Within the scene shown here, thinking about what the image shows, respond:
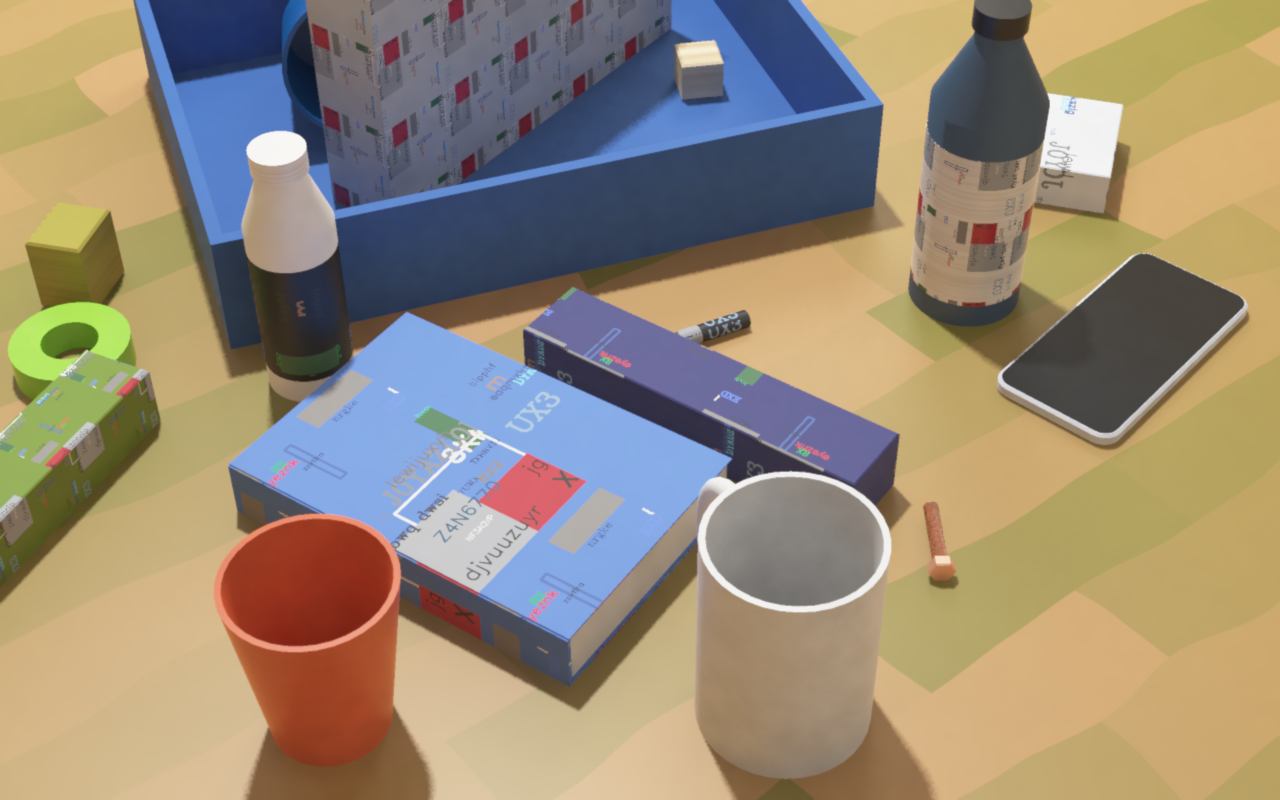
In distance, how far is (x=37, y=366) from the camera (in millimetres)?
1061

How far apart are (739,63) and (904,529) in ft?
1.439

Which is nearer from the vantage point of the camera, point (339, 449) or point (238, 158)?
point (339, 449)

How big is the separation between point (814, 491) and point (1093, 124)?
0.457 metres

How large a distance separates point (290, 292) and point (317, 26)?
0.184 meters

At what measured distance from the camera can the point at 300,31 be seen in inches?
50.54

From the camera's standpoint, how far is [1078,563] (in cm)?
97.6

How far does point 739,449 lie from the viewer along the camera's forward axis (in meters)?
1.002

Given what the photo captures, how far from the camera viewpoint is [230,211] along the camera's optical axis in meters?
1.191

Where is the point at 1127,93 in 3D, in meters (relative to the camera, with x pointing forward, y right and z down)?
(1.288, 0.324, -0.204)

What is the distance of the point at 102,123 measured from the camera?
1.268 metres

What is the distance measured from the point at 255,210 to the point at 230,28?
0.350 metres

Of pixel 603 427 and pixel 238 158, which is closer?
pixel 603 427

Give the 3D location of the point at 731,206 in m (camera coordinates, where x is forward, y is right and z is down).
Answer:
(1.158, 0.055, -0.116)

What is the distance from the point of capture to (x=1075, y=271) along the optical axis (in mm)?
1149

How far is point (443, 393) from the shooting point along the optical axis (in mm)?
1022

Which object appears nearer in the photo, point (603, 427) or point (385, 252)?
point (603, 427)

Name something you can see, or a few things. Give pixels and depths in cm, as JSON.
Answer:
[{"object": "cup", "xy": [309, 605], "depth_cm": 89.7}, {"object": "battery", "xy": [717, 327], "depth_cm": 109.8}]
